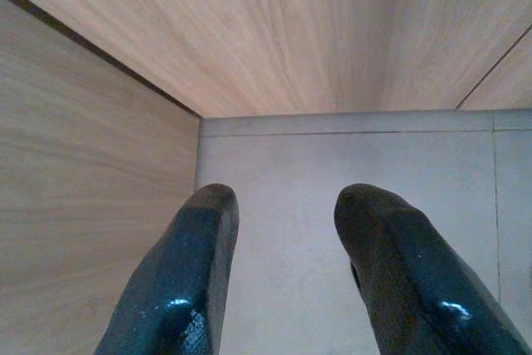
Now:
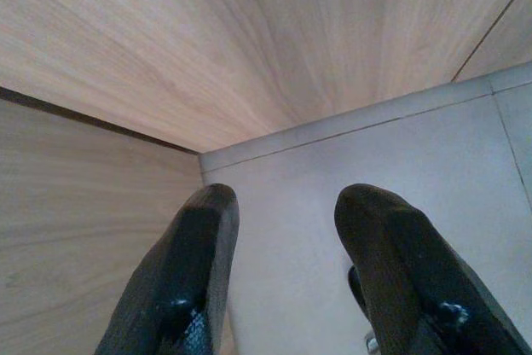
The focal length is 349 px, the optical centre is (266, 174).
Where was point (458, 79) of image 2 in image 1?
[463, 107]
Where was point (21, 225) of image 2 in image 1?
[8, 127]
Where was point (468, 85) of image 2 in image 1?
[471, 117]
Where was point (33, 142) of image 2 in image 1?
[39, 56]
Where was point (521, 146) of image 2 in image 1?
[505, 188]
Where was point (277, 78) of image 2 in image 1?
[284, 57]
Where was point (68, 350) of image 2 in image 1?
[24, 252]
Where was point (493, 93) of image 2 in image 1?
[493, 130]
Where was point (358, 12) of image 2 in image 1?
[368, 11]
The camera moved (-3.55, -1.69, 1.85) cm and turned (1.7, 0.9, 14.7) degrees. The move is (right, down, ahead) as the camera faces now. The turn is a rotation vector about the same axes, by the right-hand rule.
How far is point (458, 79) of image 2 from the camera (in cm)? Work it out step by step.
Match in image 1: (463, 107)
Lens distortion: small
With the camera's turn undone = (463, 107) rotated by (-1.7, -0.9, -14.7) degrees = (433, 72)
Shift in x = 433 - 458 = -25 px
Pixels from centre = 433 - 266 = 167 px
Depth = (focal length * move right - pixels from centre * move ahead) / shift = (349 * (-3.55) - 167 * 1.85) / (-25) = (-1238.95 - 308.95) / (-25) = -1547.9 / (-25) = 61.9 cm
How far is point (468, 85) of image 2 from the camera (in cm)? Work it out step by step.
Match in image 1: (471, 117)
Lens distortion: small
With the camera's turn undone = (471, 117) rotated by (-1.7, -0.9, -14.7) degrees = (443, 79)
Shift in x = 443 - 468 = -25 px
Pixels from centre = 443 - 266 = 177 px
Depth = (focal length * move right - pixels from centre * move ahead) / shift = (349 * (-3.55) - 177 * 1.85) / (-25) = (-1238.95 - 327.45) / (-25) = -1566.4 / (-25) = 62.7 cm
